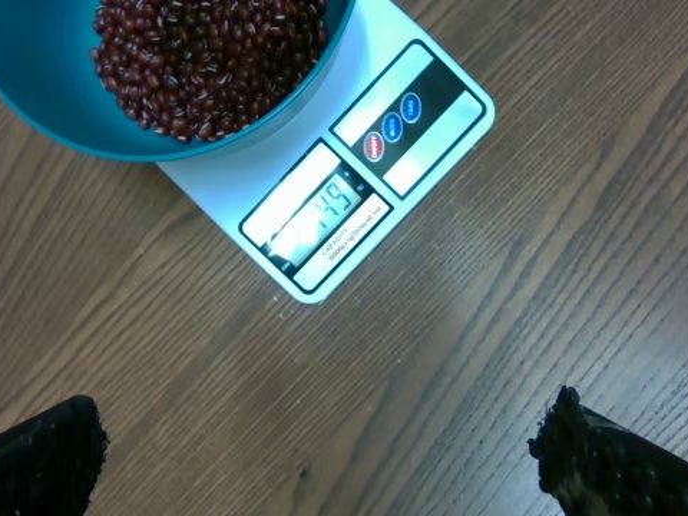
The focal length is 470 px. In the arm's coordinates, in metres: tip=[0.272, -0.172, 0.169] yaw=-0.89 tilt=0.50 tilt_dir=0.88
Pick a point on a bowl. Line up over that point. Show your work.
Bowl: at (29, 106)
Spot straight below the gripper: (362, 328)
Offset right in the picture ≈ -0.132 m
Offset up in the picture ≈ 0.097 m
Picture right, in the arm's axes = (cos(yaw), sin(yaw)) = (cos(-0.89), sin(-0.89)) = (0.629, -0.777)
Picture up, in the arm's axes = (-sin(yaw), cos(yaw)) = (0.777, 0.629)
Move = offset right × picture right + offset up × picture up = -0.132 × (0.629, -0.777) + 0.097 × (0.777, 0.629) = (-0.008, 0.164) m
Target = tip + move = (0.272, -0.172) + (-0.008, 0.164) = (0.264, -0.008) m
Length of the move = √((-0.008)² + 0.164²) = 0.164 m
Already lined up (within 0.02 m)? 0.164 ≥ 0.02, so no
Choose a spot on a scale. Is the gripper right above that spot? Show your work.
Scale: at (436, 151)
Spot straight below the gripper: (362, 328)
Offset right in the picture ≈ 0.040 m
Offset up in the picture ≈ 0.097 m
Picture right, in the arm's axes = (cos(yaw), sin(yaw)) = (cos(-0.89), sin(-0.89)) = (0.629, -0.777)
Picture up, in the arm's axes = (-sin(yaw), cos(yaw)) = (0.777, 0.629)
Move = offset right × picture right + offset up × picture up = 0.040 × (0.629, -0.777) + 0.097 × (0.777, 0.629) = (0.101, 0.030) m
Target = tip + move = (0.272, -0.172) + (0.101, 0.030) = (0.373, -0.142) m
Length of the move = √(0.101² + 0.030²) = 0.105 m
Lined up (within 0.02 m)? 0.105 ≥ 0.02, so no
